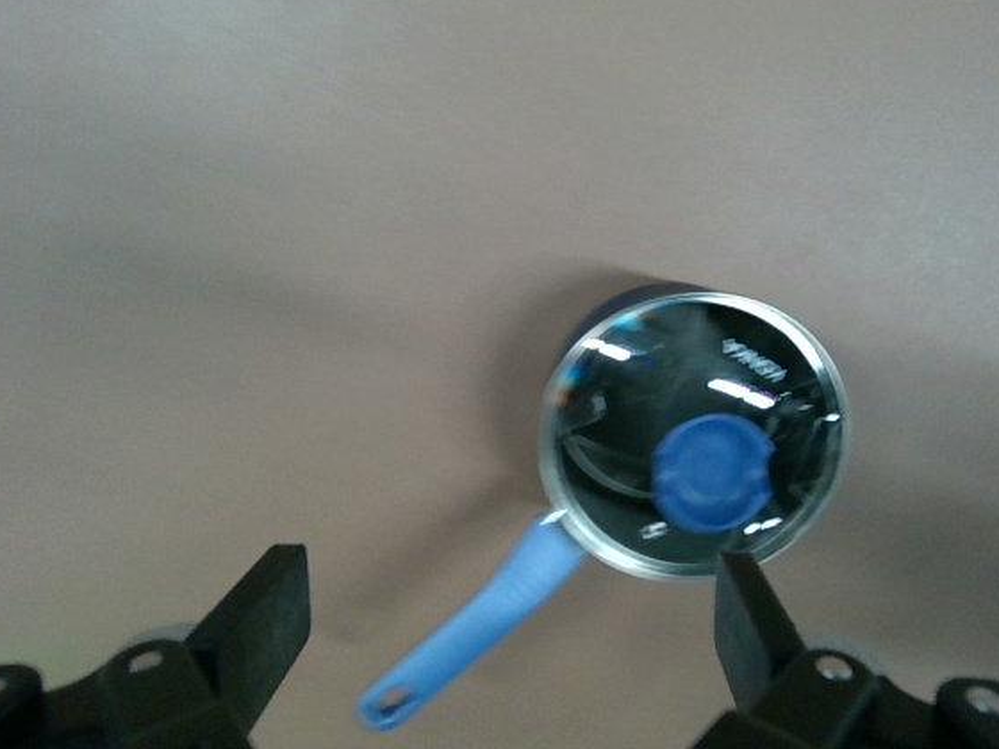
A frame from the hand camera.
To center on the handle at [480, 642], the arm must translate left.
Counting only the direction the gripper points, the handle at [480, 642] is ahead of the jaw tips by 22.2 centimetres.
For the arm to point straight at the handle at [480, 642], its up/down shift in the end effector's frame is 13.9 centimetres down.
